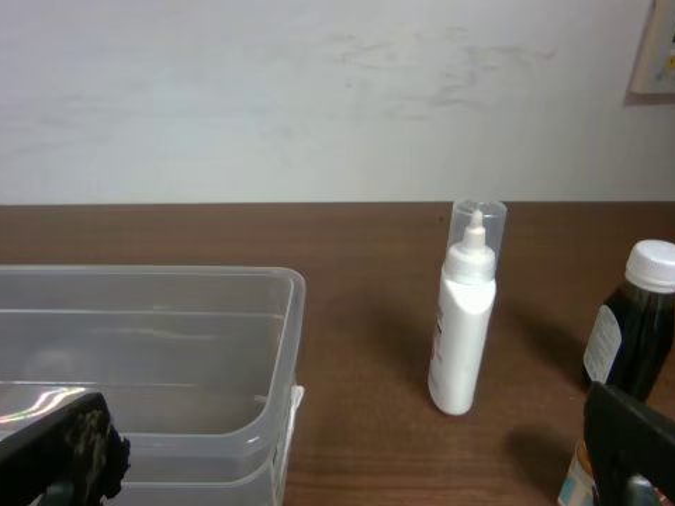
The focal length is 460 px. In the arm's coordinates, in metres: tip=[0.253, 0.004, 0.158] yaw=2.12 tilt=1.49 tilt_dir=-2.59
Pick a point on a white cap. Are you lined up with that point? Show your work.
White cap: at (658, 266)
Going straight down, the gripper lands: below the picture
Offset right in the picture ≈ 0.187 m
Offset up in the picture ≈ 0.159 m
Picture right, in the arm's axes = (cos(yaw), sin(yaw)) = (cos(2.12), sin(2.12)) = (-0.522, 0.853)
Picture up, in the arm's axes = (-sin(yaw), cos(yaw)) = (-0.853, -0.522)
Move = offset right × picture right + offset up × picture up = 0.187 × (-0.522, 0.853) + 0.159 × (-0.853, -0.522) = (-0.233, 0.077) m
Goal = tip + move = (0.253, 0.004) + (-0.233, 0.077) = (0.020, 0.081) m
Distance to move = √((-0.233)² + 0.077²) = 0.245 m
Lined up (within 0.02 m)? 0.245 ≥ 0.02, so no
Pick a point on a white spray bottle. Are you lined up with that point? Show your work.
White spray bottle: at (466, 316)
Going straight down, the gripper lands: below the picture
Offset right in the picture ≈ 0.076 m
Offset up in the picture ≈ 0.145 m
Picture right, in the arm's axes = (cos(yaw), sin(yaw)) = (cos(2.12), sin(2.12)) = (-0.522, 0.853)
Picture up, in the arm's axes = (-sin(yaw), cos(yaw)) = (-0.853, -0.522)
Move = offset right × picture right + offset up × picture up = 0.076 × (-0.522, 0.853) + 0.145 × (-0.853, -0.522) = (-0.163, -0.011) m
Goal = tip + move = (0.253, 0.004) + (-0.163, -0.011) = (0.090, -0.007) m
Distance to move = √((-0.163)² + (-0.011)²) = 0.163 m
Lined up (within 0.02 m)? 0.163 ≥ 0.02, so no
